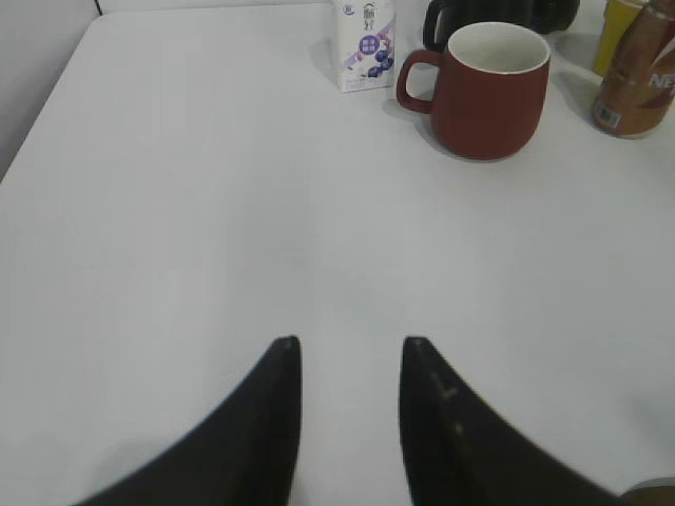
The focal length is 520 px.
Up/down (gripper camera) from the tool axis to the bottle located at (x=634, y=100) ... up
fingers to the bottle located at (x=634, y=100) forward along the gripper's pointing direction (millimeters) ... 338
